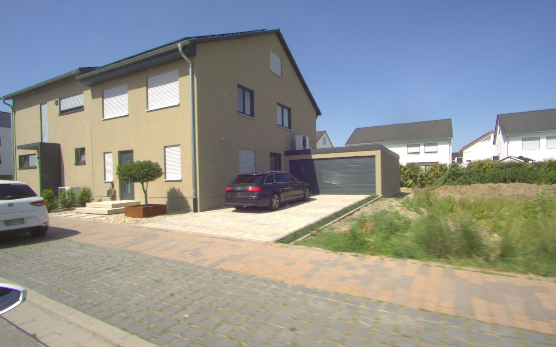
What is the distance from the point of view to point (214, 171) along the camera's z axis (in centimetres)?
1161

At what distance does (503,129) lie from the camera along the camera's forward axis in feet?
115

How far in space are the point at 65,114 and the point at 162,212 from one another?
9.77 metres

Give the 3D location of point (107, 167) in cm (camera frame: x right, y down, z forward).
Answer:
(-821, -52, 1364)

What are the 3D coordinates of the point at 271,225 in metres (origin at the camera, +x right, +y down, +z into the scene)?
(-0.19, 1.27, 7.99)

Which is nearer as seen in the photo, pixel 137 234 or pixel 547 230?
pixel 547 230

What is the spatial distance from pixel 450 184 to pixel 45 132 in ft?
101

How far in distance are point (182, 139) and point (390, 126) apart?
140 ft

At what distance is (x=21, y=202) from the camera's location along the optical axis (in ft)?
21.6

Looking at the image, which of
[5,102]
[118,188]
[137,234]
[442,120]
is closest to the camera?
[137,234]

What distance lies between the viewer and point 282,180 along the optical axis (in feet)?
37.3

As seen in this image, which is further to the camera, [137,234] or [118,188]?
[118,188]

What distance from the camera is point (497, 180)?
24.0 m

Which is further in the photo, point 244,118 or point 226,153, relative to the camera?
point 244,118

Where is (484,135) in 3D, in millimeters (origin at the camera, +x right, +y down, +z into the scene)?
(40332, -8175, 55631)

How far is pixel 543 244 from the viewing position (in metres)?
4.48

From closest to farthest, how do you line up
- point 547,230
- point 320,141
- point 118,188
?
1. point 547,230
2. point 118,188
3. point 320,141

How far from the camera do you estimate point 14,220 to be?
6181mm

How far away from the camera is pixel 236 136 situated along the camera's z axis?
510 inches

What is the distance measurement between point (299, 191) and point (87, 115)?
443 inches

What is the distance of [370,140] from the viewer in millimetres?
42976

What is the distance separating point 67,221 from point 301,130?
45.8ft

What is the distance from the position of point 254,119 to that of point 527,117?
40544mm
